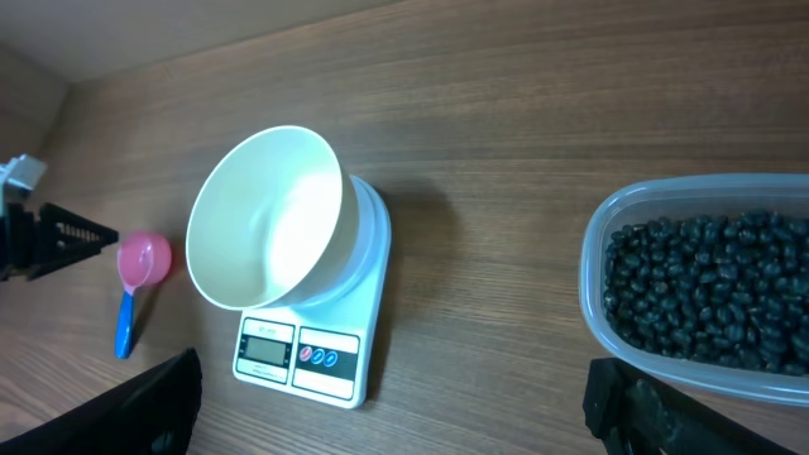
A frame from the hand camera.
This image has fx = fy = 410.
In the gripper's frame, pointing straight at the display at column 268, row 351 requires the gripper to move down.
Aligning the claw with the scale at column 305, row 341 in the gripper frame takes 0.09 m left and 0.19 m down.
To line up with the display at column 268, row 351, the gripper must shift left.
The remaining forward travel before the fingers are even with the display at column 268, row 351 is 0.24 m.
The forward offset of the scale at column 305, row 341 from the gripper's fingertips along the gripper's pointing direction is 0.23 m.
